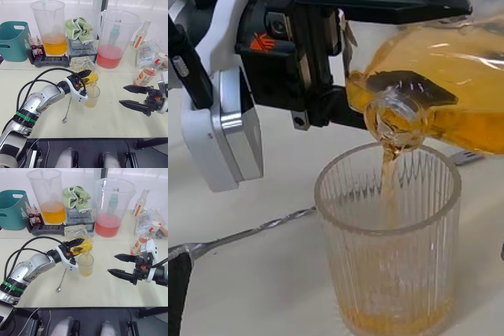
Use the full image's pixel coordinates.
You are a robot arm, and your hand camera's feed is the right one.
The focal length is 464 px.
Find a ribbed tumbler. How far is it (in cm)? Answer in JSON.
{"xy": [390, 242], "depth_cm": 19.8}
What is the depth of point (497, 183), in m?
0.337
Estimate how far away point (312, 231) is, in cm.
33.3
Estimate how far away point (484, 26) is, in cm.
19.2
